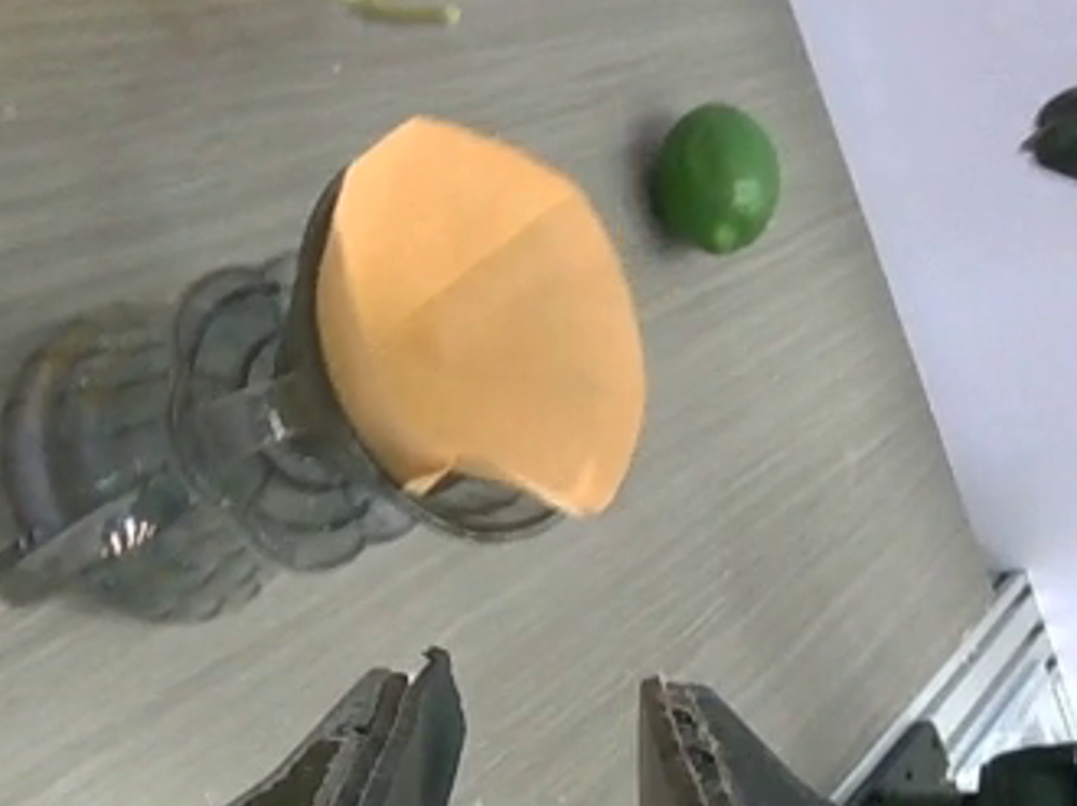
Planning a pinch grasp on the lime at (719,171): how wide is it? 6.5 cm
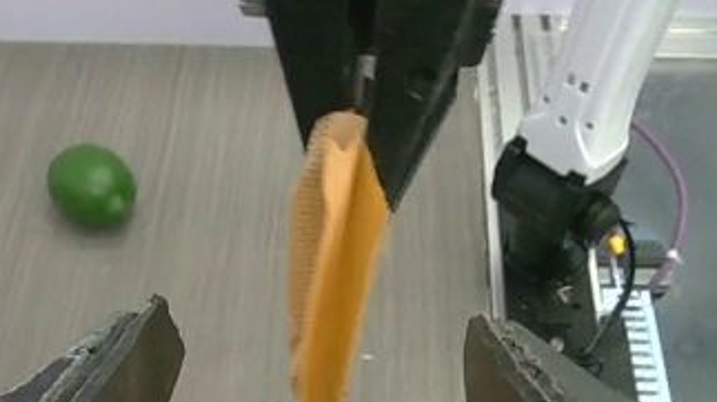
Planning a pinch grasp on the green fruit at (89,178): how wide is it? 7.9 cm
